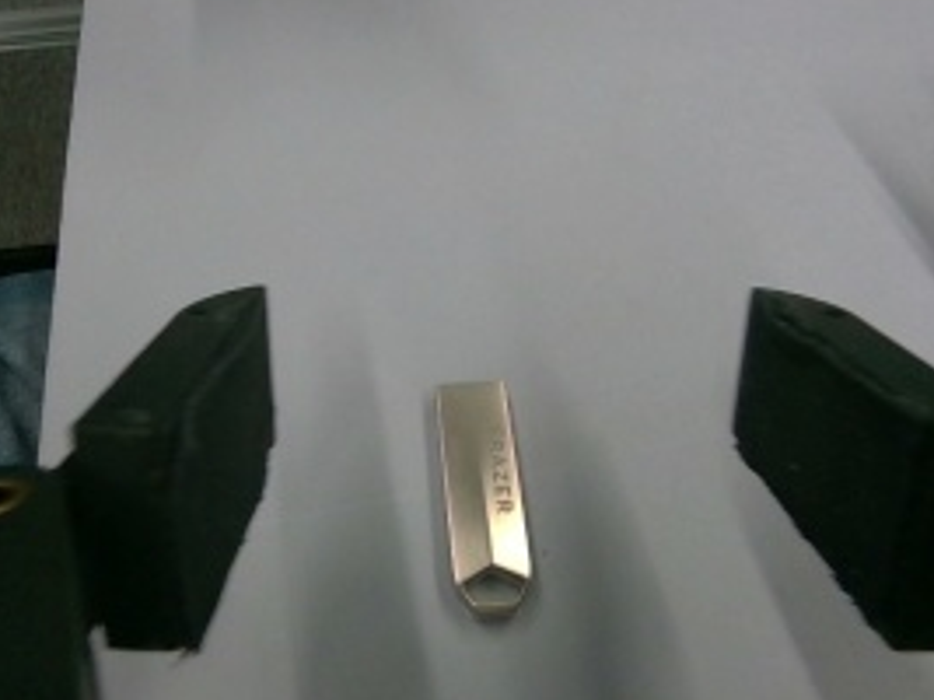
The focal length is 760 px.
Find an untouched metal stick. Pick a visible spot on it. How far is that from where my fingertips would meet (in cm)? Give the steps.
Where the fingertips would meet: pixel (503, 337), depth: about 11.2 cm
Untouched metal stick: pixel (484, 495), depth: about 12.3 cm
Ahead = object depth - fingertip depth = 12.3 - 11.2 = 1.1 cm
Right of the fingertips: about -0.2 cm
Down from the fingertips: about 2.6 cm
Straight-line distance = sqrt(ahead^2 + right^2 + down^2) = sqrt(1.1^2 + (-0.2)^2 + 2.6^2) = 2.8 cm
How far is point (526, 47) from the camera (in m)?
0.198
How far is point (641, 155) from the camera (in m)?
0.175
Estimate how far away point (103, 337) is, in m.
0.144
